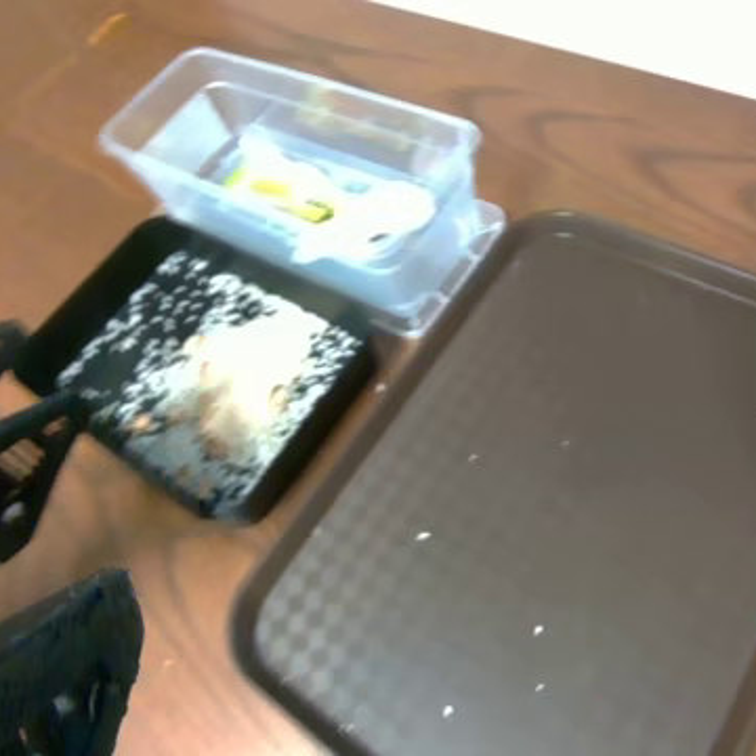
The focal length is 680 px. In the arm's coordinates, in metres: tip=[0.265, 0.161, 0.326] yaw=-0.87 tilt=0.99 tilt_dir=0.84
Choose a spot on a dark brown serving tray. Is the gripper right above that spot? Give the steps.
Dark brown serving tray: at (532, 589)
Going straight down, the gripper lands at: (590, 749)
Offset right in the picture ≈ -0.028 m
Offset up in the picture ≈ 0.086 m
Picture right, in the arm's axes = (cos(yaw), sin(yaw)) = (cos(-0.87), sin(-0.87)) = (0.645, -0.764)
Picture up, in the arm's axes = (-sin(yaw), cos(yaw)) = (0.764, 0.645)
Move = offset right · picture right + offset up · picture up = -0.028 · (0.645, -0.764) + 0.086 · (0.764, 0.645) = (0.048, 0.077) m
Goal = tip + move = (0.265, 0.161) + (0.048, 0.077) = (0.313, 0.238) m
Length of the move = √(0.048² + 0.077²) = 0.091 m
Lined up (within 0.02 m)? 0.091 ≥ 0.02, so no
